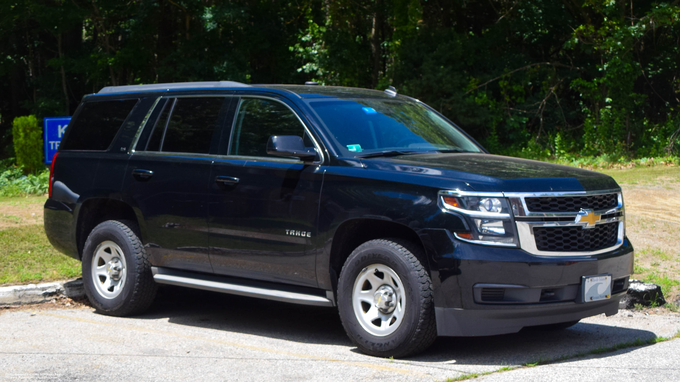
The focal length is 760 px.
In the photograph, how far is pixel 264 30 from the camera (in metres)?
28.6

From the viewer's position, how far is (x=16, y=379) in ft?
15.9

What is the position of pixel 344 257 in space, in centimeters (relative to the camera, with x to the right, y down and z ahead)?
(3, 50, 569)

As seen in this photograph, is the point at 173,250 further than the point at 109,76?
No

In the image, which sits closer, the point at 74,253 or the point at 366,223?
the point at 366,223

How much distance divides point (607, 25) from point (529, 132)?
4.55 meters

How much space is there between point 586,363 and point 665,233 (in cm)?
523

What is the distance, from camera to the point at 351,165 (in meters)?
5.55

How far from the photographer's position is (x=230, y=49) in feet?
91.8

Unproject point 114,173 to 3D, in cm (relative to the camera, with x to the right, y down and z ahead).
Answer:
(-209, -16, 701)

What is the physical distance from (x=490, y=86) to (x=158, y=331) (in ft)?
66.0

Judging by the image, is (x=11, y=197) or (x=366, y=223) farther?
(x=11, y=197)

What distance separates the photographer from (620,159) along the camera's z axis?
790 inches

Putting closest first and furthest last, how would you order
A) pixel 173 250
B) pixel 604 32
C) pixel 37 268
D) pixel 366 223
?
pixel 366 223, pixel 173 250, pixel 37 268, pixel 604 32

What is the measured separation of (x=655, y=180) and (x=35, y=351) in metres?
12.3

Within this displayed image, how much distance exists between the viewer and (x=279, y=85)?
646cm

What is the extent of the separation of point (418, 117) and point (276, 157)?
4.65 feet

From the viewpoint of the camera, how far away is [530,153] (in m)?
23.3

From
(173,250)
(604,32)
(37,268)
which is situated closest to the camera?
(173,250)

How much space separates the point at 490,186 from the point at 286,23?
1023 inches

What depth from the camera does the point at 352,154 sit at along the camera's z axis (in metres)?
5.70

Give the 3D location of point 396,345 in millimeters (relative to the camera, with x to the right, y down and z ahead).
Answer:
(389, 1057, 5176)

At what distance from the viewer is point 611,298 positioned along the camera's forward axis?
5.37 metres
